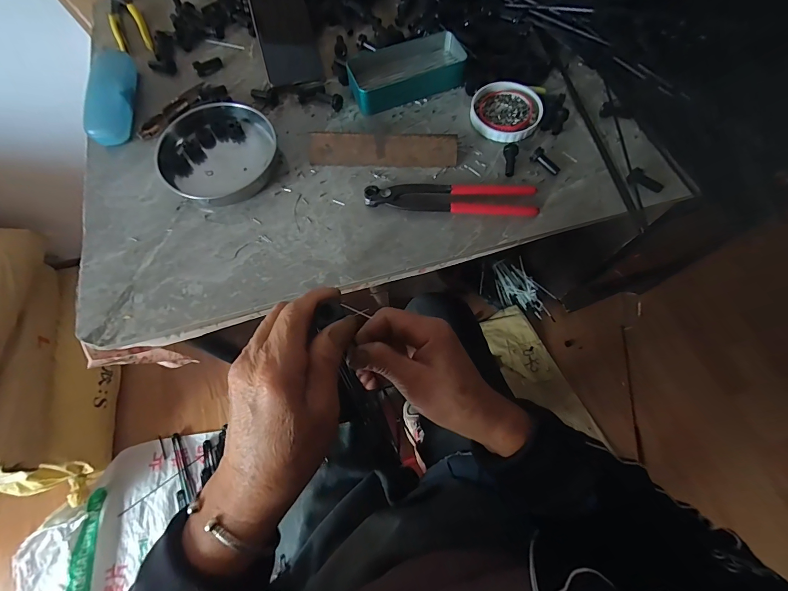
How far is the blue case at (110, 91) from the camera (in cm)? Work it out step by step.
Edge pixels: (115, 49), (105, 146)
Physical size ≈ 12.9 cm
Apparent size = sqrt((115 - 105)^2 + (146 - 49)^2) = 98 px
Focal length ≈ 360 px
Depth = focal length * physical size / apparent size = 360 * 12.9 / 98 = 47.4 cm
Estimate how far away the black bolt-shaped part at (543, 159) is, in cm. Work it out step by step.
Edge pixels: (533, 151), (560, 170)
Physical size ≈ 3.9 cm
Apparent size = sqrt((560 - 533)^2 + (170 - 151)^2) = 33 px
Depth = focal length * physical size / apparent size = 360 * 3.9 / 33 = 42.5 cm
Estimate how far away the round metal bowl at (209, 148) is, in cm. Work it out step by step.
Edge pixels: (156, 154), (276, 154)
Physical size ≈ 14.7 cm
Apparent size = 276 - 156 = 120 px
Depth = focal length * physical size / apparent size = 360 * 14.7 / 120 = 44.1 cm
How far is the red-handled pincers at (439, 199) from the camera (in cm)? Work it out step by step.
Edge pixels: (365, 204), (537, 207)
Physical size ≈ 19.8 cm
Apparent size = sqrt((537 - 365)^2 + (207 - 204)^2) = 172 px
Depth = focal length * physical size / apparent size = 360 * 19.8 / 172 = 41.4 cm
